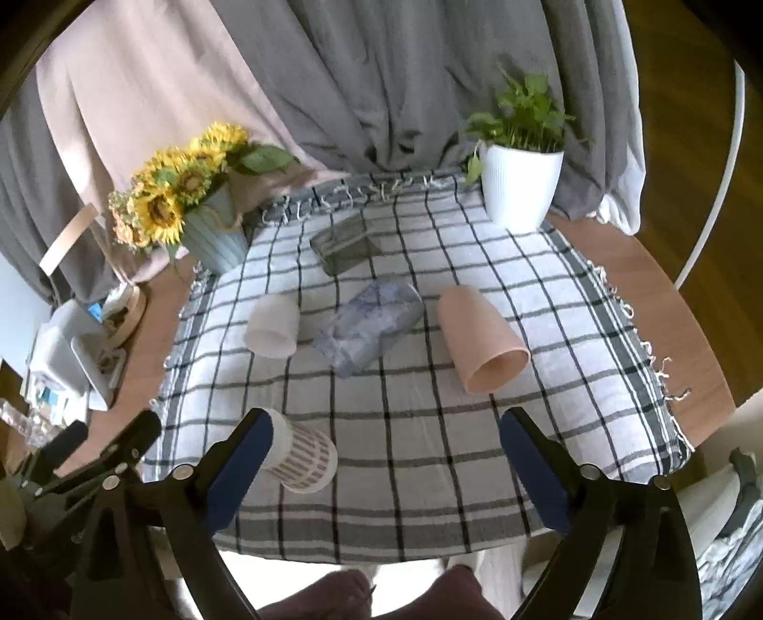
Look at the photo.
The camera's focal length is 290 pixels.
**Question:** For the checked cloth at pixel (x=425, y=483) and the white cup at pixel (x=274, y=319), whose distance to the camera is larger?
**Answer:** The white cup.

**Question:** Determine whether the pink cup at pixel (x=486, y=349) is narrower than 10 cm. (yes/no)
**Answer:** Yes.

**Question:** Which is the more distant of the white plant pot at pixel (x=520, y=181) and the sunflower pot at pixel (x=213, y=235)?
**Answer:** The sunflower pot.

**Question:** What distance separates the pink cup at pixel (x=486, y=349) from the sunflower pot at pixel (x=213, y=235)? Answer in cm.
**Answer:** 47.1 cm.

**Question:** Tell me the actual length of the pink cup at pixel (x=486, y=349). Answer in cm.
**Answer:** 12.0 cm.

